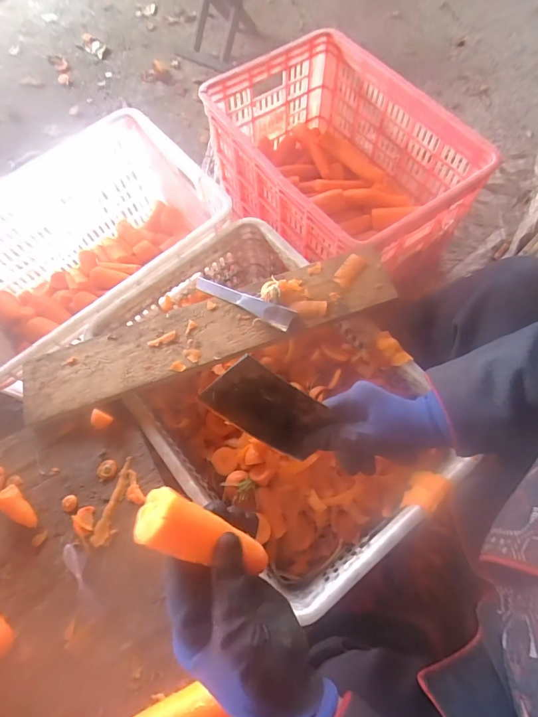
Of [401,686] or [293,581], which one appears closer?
[401,686]

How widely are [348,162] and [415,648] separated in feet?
3.263

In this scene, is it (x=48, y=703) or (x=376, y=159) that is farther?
(x=376, y=159)

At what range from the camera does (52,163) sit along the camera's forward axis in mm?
766

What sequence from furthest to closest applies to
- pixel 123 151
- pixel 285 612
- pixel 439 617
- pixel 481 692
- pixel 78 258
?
pixel 78 258, pixel 123 151, pixel 439 617, pixel 481 692, pixel 285 612

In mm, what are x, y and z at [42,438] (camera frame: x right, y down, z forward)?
(-309, 109, 532)

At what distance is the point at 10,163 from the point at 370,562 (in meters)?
1.372

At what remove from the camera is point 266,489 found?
59.9 centimetres

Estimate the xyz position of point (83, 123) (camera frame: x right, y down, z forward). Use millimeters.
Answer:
(-574, -728, 1206)

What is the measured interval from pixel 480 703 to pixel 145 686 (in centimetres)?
34.0

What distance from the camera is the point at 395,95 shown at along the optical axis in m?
0.817

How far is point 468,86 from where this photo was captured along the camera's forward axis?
117.0 cm

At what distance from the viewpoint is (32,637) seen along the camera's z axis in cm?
44.4

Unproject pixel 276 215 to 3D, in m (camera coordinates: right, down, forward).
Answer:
(0.016, -0.298, 0.813)

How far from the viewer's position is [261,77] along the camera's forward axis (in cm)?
87.2

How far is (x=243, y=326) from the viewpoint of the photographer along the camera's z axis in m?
0.572

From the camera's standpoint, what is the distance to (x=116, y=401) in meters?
0.549

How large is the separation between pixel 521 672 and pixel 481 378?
22.7cm

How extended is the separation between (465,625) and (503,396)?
0.515 metres

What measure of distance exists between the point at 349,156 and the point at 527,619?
970mm

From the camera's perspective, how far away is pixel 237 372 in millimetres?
351

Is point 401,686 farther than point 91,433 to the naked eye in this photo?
No

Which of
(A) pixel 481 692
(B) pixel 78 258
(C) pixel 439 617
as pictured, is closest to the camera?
(A) pixel 481 692
